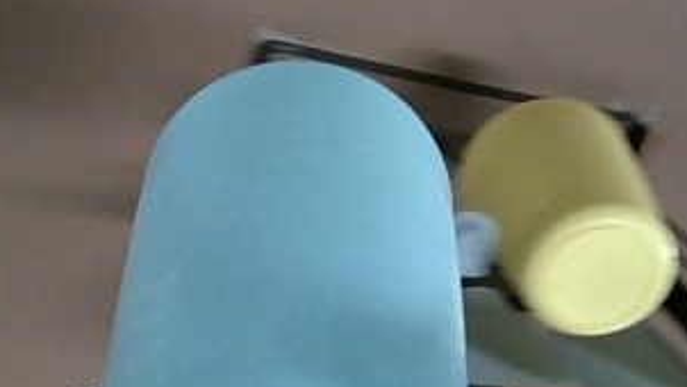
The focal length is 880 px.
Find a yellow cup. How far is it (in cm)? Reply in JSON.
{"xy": [590, 249], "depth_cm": 35.0}
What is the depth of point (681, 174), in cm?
54.1
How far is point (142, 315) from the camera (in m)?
0.144
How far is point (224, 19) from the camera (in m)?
0.414
